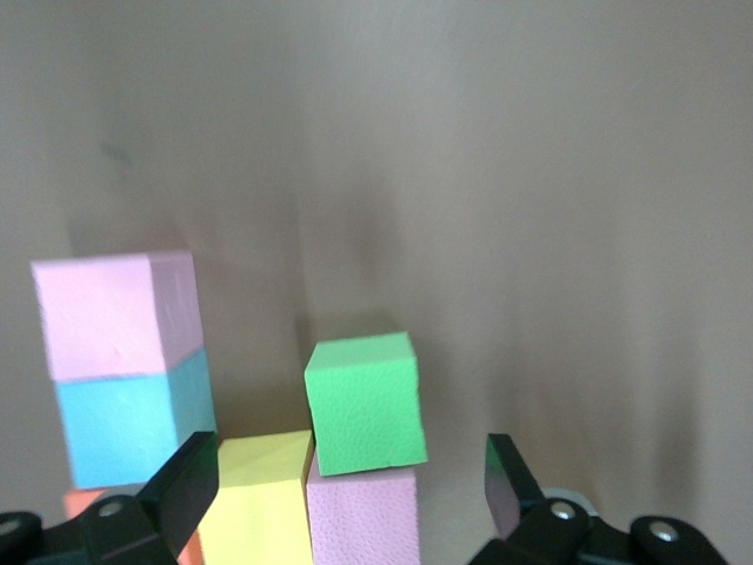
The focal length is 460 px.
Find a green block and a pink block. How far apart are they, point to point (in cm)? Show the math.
Green block: pixel (361, 379), depth: about 24.1 cm
Pink block: pixel (121, 314), depth: about 22.9 cm
Gap in the image plane: about 12.6 cm
Depth gap = 24.1 - 22.9 = 1.2 cm
Distance = sqrt(gap in the image plane^2 + depth gap^2) = sqrt(12.6^2 + 1.2^2) = 12.7 cm
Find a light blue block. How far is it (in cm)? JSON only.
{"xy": [124, 423], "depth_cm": 23.6}
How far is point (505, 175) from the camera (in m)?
0.288
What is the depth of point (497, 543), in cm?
8.7
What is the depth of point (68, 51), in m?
0.270
